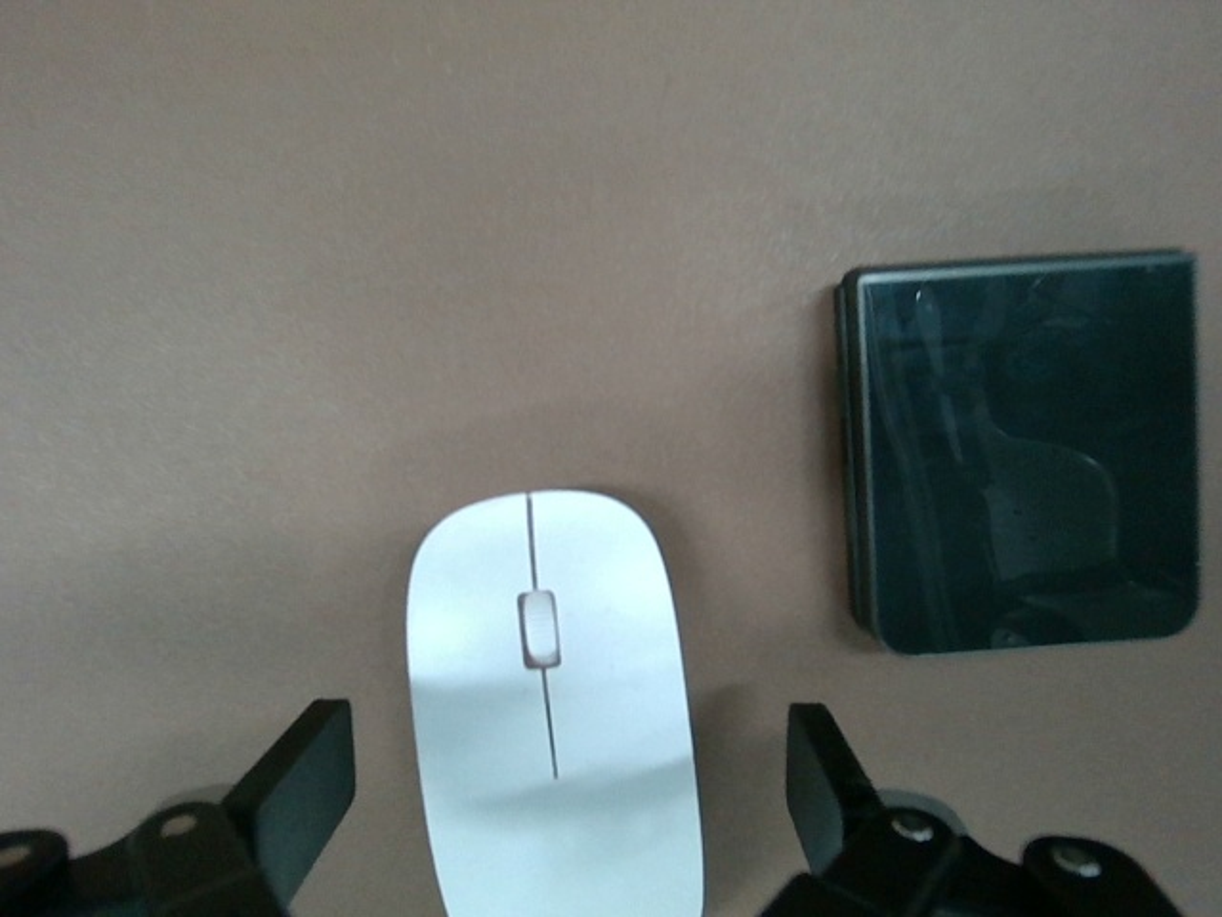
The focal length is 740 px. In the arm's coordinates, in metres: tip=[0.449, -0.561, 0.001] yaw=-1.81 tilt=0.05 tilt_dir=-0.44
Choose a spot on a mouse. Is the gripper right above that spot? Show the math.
Mouse: pixel (550, 709)
Going straight down, the gripper lands at: (570, 746)
Gap right in the picture: about -0.004 m
Gap up in the picture: about 0.015 m
Picture right, in the arm's axes = (cos(yaw), sin(yaw)) = (cos(-1.81), sin(-1.81)) = (-0.237, -0.972)
Picture up, in the arm's axes = (-sin(yaw), cos(yaw)) = (0.972, -0.237)
Move = gap right * picture right + gap up * picture up = -0.004 * (-0.237, -0.972) + 0.015 * (0.972, -0.237) = (0.016, 0.000) m
Goal = tip + move = (0.449, -0.561) + (0.016, 0.000) = (0.465, -0.561) m
Distance to move = sqrt(0.016^2 + 0.000^2) = 0.016 m
Lined up (within 0.02 m)? 0.016 < 0.02, so yes
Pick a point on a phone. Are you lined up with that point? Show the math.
Phone: pixel (1022, 449)
Going straight down, the gripper lands at: (570, 746)
Gap right in the picture: about 0.097 m
Gap up in the picture: about 0.064 m
Picture right, in the arm's axes = (cos(yaw), sin(yaw)) = (cos(-1.81), sin(-1.81)) = (-0.237, -0.972)
Picture up, in the arm's axes = (-sin(yaw), cos(yaw)) = (0.972, -0.237)
Move = gap right * picture right + gap up * picture up = 0.097 * (-0.237, -0.972) + 0.064 * (0.972, -0.237) = (0.039, -0.109) m
Goal = tip + move = (0.449, -0.561) + (0.039, -0.109) = (0.488, -0.670) m
Distance to move = sqrt(0.039^2 + (-0.109)^2) = 0.116 m
Lined up (within 0.02 m)? 0.116 >= 0.02, so no
